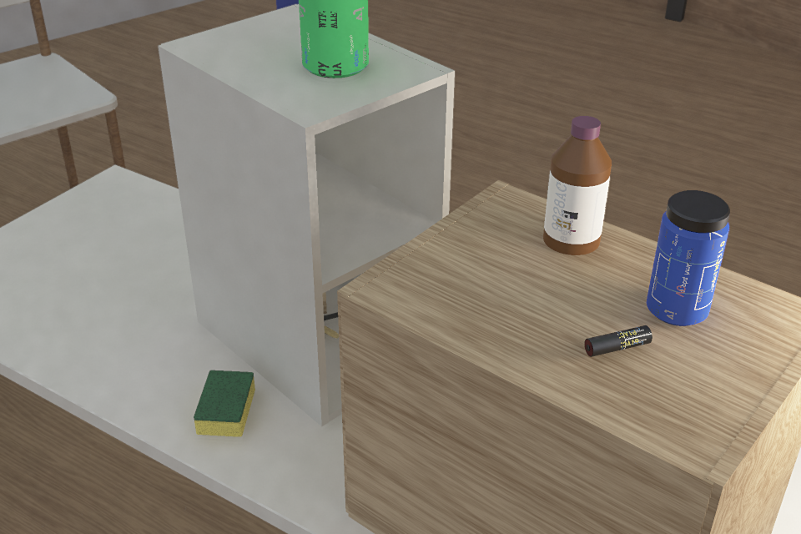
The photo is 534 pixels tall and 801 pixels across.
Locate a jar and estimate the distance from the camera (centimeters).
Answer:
[688,257], 93.6 centimeters

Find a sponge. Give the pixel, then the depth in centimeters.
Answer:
[224, 403], 134.5 centimeters

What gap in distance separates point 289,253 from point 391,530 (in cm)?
36.2

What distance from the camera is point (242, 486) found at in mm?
1267

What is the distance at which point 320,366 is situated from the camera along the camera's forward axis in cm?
129.8

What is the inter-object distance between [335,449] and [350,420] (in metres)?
0.21

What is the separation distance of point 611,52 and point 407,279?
3171 millimetres

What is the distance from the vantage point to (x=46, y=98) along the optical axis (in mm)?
2549

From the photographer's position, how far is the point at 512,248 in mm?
1104

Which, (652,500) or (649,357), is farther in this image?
(649,357)

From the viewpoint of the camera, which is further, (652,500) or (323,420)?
(323,420)

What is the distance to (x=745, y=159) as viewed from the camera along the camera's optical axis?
3.25m

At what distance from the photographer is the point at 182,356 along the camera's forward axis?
1477 millimetres

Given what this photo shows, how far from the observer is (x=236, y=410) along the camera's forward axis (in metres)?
1.33

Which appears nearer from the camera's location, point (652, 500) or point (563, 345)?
point (652, 500)

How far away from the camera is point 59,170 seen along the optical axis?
3167 mm

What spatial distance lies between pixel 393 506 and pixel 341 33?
0.56 m

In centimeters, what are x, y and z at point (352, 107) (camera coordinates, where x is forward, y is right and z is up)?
(113.8, -5.6, 18.6)

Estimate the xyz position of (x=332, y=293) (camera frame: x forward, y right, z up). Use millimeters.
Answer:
(1589, -110, -43)
